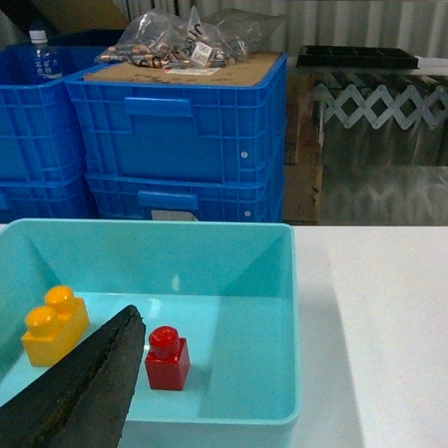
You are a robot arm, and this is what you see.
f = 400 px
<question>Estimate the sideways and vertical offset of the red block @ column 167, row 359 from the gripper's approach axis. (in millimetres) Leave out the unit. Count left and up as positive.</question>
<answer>(102, -215)</answer>
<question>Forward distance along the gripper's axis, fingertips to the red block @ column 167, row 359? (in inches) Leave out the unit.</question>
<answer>6.5</answer>
